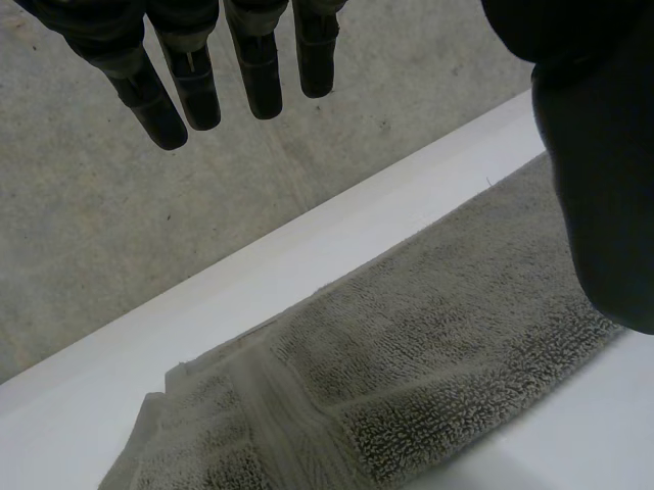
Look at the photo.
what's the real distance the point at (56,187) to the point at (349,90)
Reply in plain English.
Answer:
Straight-line distance, the point at (56,187) to the point at (349,90): 0.494 m.
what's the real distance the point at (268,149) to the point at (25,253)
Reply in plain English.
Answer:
Straight-line distance, the point at (268,149) to the point at (25,253): 0.388 m.
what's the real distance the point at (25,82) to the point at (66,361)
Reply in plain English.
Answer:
Straight-line distance, the point at (25,82) to the point at (66,361): 0.377 m.
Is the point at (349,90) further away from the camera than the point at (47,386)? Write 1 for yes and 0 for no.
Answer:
1
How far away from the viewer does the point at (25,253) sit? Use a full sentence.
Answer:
Relative to the camera, the point at (25,253) sits at a depth of 0.558 m.
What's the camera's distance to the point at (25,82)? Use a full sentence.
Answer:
In camera coordinates, the point at (25,82) has a depth of 0.529 m.
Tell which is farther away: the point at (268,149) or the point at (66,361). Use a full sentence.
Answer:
Depth comparison of the point at (268,149) and the point at (66,361): the farther is the point at (268,149).
